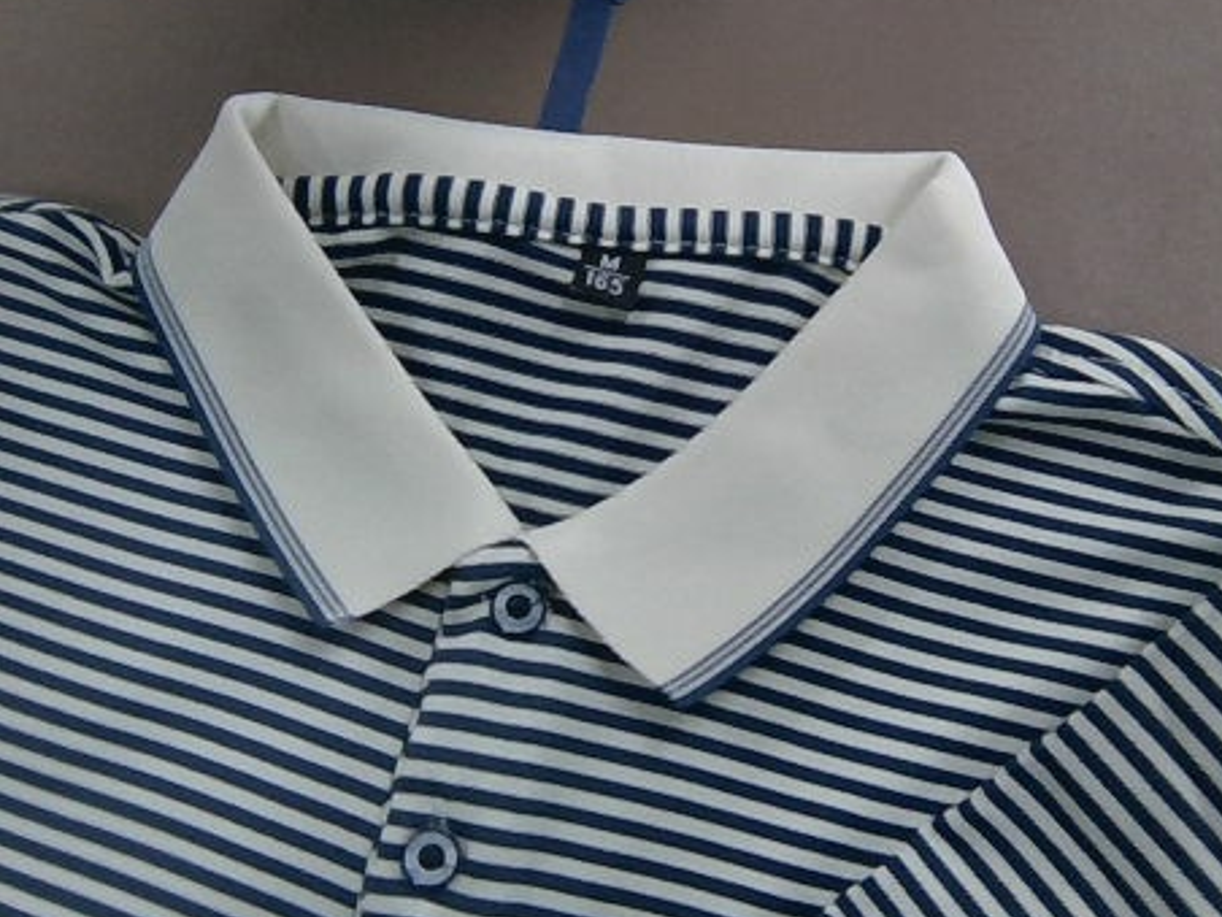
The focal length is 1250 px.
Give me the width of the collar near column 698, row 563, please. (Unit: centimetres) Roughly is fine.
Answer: ~10 cm.
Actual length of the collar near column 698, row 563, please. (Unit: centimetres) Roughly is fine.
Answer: ~16 cm.
